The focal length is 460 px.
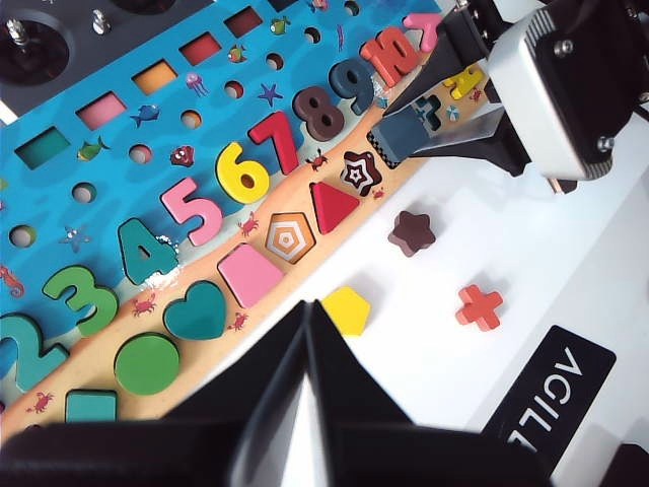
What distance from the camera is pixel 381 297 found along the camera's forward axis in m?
0.33

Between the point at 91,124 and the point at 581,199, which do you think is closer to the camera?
the point at 91,124

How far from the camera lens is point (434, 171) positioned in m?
0.37

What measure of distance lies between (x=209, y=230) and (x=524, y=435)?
0.906 feet

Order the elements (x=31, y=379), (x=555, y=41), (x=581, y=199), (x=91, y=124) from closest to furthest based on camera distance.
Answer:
1. (x=555, y=41)
2. (x=31, y=379)
3. (x=91, y=124)
4. (x=581, y=199)

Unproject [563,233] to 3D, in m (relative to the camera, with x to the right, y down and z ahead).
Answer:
(0.196, -0.009, 0.394)

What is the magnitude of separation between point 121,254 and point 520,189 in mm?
310

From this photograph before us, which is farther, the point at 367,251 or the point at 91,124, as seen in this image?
the point at 367,251

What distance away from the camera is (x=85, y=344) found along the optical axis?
0.850 feet

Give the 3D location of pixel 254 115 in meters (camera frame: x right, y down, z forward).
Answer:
(-0.054, -0.088, 0.313)

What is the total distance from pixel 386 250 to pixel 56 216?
0.21 m

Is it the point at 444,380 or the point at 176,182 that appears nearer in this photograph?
the point at 176,182

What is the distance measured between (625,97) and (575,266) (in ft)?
0.73

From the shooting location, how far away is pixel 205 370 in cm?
28.2

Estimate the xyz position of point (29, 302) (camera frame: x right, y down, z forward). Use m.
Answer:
(-0.164, 0.032, 0.251)

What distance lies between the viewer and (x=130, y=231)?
0.27 m

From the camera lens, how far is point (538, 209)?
390mm

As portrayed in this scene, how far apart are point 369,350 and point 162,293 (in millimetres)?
141

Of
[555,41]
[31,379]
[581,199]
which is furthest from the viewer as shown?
[581,199]

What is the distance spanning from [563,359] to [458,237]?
0.433ft

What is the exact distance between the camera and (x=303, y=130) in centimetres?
32.6

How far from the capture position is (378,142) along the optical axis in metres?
0.34

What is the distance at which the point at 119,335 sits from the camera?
26.6cm
